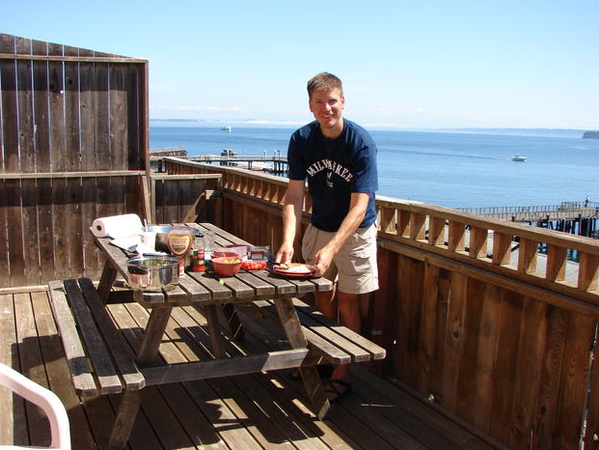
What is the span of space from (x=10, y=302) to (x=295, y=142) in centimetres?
326

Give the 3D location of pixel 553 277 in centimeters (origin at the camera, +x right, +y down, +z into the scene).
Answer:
(113, 23, 296)

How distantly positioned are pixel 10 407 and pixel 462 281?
2510 mm

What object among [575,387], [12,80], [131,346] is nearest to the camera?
[575,387]

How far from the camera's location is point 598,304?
2.74 meters

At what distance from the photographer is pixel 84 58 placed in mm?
5963

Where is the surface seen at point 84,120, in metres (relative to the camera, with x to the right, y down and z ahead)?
(-1.98, -0.96, 6.09)

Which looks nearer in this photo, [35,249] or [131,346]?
[131,346]

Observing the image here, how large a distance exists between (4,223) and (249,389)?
3.22 m

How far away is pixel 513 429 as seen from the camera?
319 centimetres

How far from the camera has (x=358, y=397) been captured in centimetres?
385

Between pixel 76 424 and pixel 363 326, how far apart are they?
1.83 m

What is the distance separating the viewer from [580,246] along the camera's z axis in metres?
2.80

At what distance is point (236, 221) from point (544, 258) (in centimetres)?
2008

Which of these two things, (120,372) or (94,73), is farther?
(94,73)

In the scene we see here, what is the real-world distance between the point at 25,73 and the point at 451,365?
4.43 metres

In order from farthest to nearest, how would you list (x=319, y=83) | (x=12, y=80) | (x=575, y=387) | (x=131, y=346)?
(x=12, y=80)
(x=131, y=346)
(x=319, y=83)
(x=575, y=387)

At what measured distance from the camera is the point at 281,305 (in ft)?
10.7

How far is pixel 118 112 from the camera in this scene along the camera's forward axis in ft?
20.3

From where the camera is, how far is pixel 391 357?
4.14 m

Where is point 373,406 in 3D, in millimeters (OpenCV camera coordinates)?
(420, 1022, 3735)

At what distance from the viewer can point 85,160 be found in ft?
20.2

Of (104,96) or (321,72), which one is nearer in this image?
(321,72)
